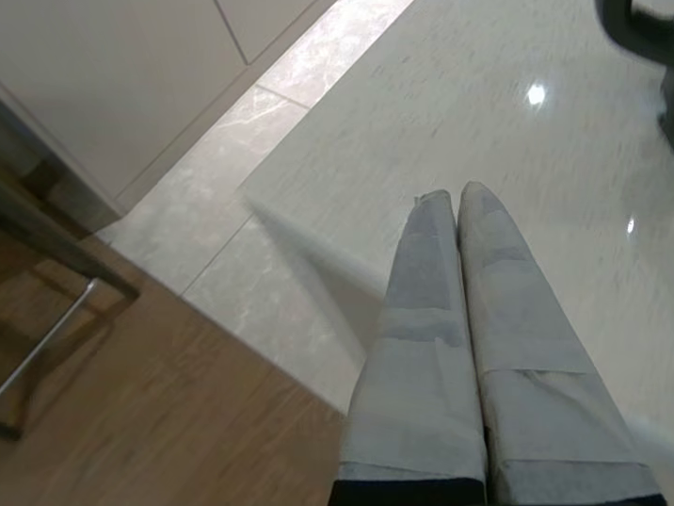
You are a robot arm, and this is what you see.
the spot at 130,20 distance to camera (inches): 56.3
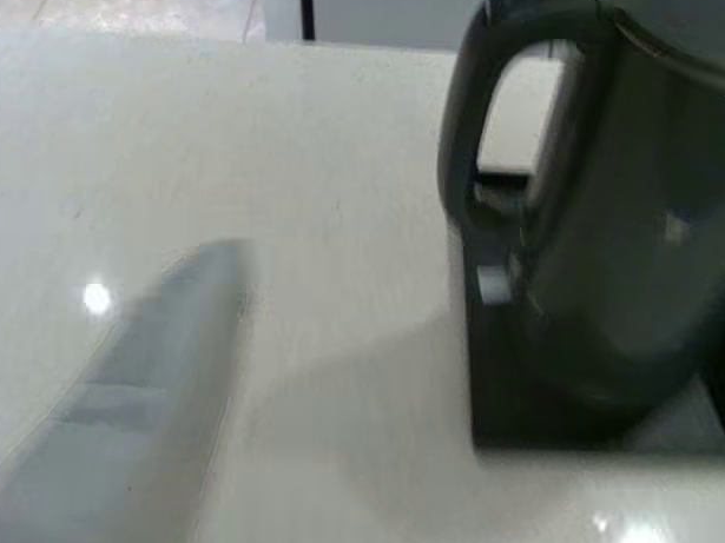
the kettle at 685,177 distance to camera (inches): 14.0
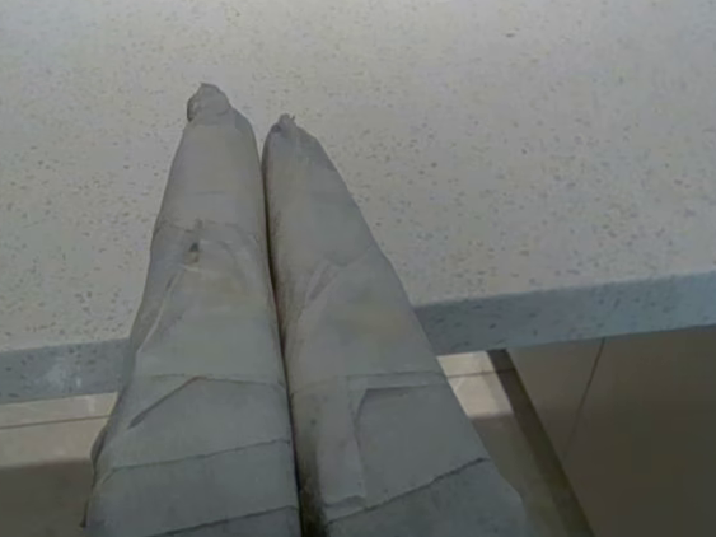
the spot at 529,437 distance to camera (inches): 56.7
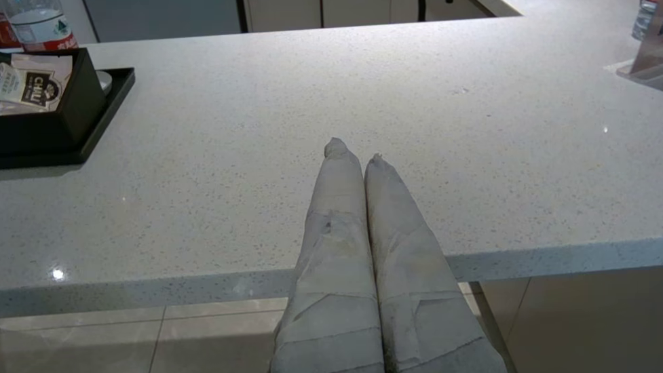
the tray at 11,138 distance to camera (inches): 18.8
